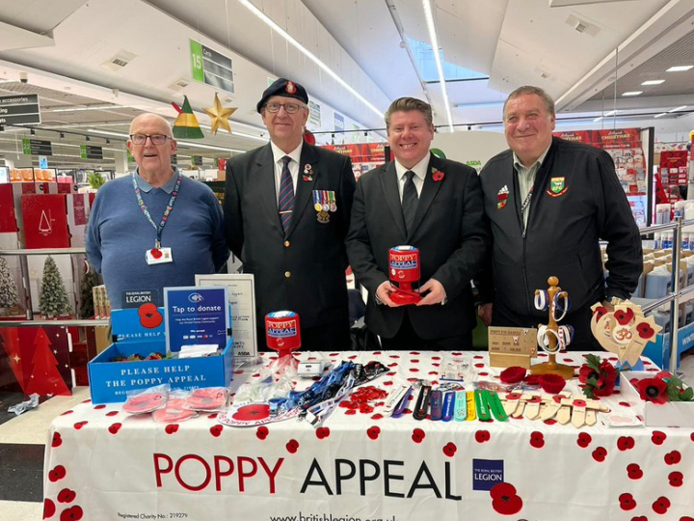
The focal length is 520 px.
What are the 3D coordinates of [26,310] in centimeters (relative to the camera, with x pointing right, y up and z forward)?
(-263, -41, 434)

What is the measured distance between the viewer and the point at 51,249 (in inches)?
156

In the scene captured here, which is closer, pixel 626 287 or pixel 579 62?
pixel 626 287

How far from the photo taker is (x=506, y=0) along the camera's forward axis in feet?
27.2

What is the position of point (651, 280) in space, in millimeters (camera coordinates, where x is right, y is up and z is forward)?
(2467, -160, 4106)

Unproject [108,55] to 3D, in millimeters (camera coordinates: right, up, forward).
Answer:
(-4198, 3610, 9266)

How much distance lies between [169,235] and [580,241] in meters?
1.80

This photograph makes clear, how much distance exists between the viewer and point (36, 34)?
614 centimetres

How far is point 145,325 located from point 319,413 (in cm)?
77

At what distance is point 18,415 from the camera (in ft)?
12.9

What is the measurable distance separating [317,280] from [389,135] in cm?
72

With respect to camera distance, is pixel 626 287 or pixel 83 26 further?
pixel 83 26

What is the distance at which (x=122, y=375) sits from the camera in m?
1.70

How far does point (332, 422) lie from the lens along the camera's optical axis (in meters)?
1.49

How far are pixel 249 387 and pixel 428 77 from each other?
20.4 metres

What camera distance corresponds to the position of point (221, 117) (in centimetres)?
586

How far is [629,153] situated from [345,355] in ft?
17.9

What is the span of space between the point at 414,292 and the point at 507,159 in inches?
31.4

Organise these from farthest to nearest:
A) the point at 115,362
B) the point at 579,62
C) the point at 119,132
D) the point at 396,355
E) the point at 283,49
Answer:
the point at 119,132 > the point at 283,49 > the point at 579,62 > the point at 396,355 > the point at 115,362

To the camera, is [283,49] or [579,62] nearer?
[579,62]

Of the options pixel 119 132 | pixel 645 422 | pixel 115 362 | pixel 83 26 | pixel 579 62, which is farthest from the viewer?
pixel 119 132

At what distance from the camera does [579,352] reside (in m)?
1.99

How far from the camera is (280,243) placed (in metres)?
2.34
